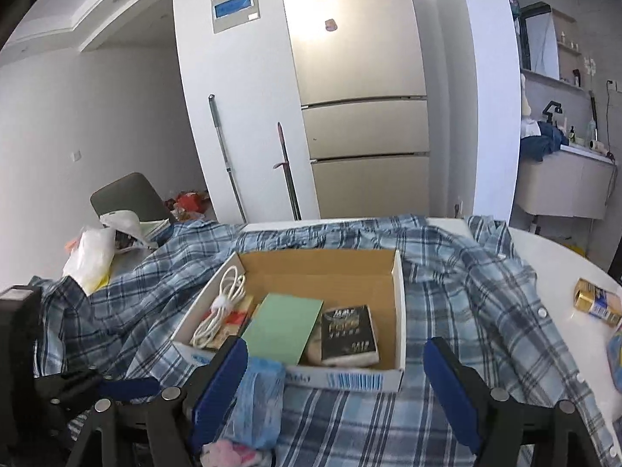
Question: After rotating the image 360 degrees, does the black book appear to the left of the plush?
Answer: No.

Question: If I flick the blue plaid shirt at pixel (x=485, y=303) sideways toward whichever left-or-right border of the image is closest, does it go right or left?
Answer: Right.

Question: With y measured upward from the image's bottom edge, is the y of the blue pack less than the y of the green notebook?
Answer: Yes.

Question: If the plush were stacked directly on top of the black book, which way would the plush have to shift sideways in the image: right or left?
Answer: Right.

